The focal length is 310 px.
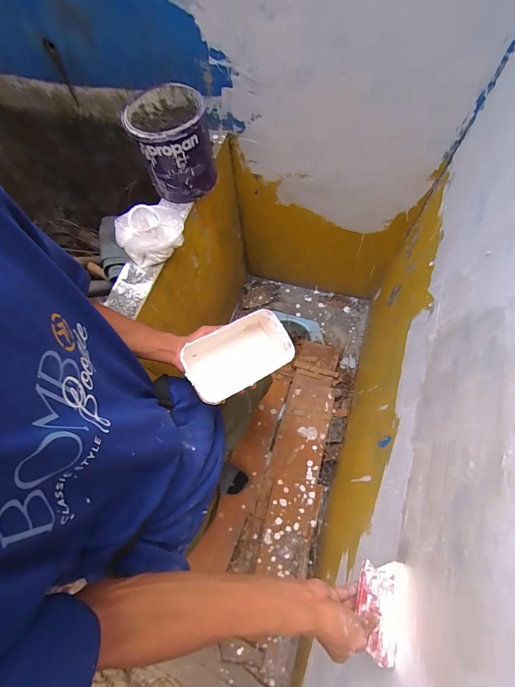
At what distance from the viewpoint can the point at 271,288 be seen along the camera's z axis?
156.6 centimetres

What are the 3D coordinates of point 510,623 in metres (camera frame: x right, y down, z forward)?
(0.226, 0.250, 0.277)

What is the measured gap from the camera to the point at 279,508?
48.42 inches

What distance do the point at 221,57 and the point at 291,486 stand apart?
1.371 metres

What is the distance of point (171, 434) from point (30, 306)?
0.255 metres

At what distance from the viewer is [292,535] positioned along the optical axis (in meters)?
1.196

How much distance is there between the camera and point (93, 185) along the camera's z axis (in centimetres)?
123.7

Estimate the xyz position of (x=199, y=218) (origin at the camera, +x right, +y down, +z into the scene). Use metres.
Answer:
(-0.169, -0.362, 0.900)

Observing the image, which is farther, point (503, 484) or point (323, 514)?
point (323, 514)

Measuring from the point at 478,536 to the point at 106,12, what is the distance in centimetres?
124.6

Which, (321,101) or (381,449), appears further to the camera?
(381,449)

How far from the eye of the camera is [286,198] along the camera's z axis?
3.618ft

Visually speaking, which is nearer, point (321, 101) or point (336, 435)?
point (321, 101)

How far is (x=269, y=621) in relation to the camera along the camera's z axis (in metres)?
0.366

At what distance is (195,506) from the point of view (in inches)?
21.09

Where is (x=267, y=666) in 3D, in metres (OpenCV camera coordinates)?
(0.034, 1.103, 1.059)

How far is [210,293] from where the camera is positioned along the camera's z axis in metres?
1.045

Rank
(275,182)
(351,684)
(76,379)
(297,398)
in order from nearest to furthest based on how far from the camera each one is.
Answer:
(76,379) < (351,684) < (275,182) < (297,398)

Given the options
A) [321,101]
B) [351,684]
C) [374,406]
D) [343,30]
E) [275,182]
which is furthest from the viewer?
[374,406]

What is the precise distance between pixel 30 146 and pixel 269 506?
1621 mm

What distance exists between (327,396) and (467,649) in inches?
38.07

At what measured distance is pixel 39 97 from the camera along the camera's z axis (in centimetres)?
98.0

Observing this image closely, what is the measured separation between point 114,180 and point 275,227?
0.639m
